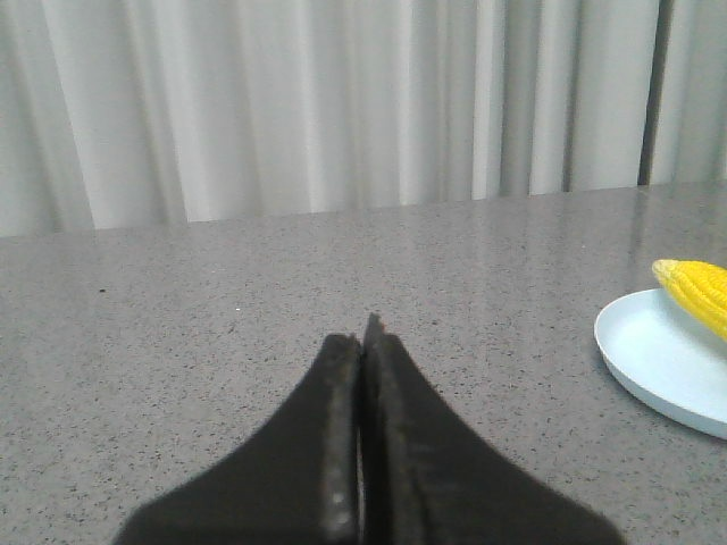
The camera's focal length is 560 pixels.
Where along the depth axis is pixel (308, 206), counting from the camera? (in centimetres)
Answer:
about 80.7 centimeters
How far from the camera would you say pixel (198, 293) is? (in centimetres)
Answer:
about 57.7 centimeters
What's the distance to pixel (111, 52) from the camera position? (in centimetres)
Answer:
about 72.2 centimeters
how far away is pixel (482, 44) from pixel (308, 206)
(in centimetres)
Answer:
about 32.2 centimeters
